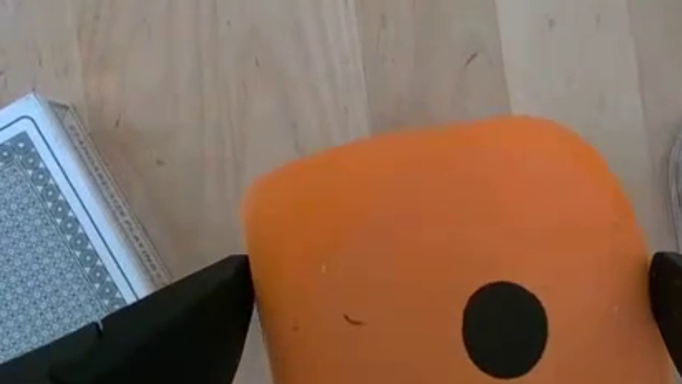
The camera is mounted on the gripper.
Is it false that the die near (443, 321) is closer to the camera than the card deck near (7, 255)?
no
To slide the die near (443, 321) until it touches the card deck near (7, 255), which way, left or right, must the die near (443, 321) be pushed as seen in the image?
left
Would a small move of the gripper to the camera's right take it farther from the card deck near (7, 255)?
yes
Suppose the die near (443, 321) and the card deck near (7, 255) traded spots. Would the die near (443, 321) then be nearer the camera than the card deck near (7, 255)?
no
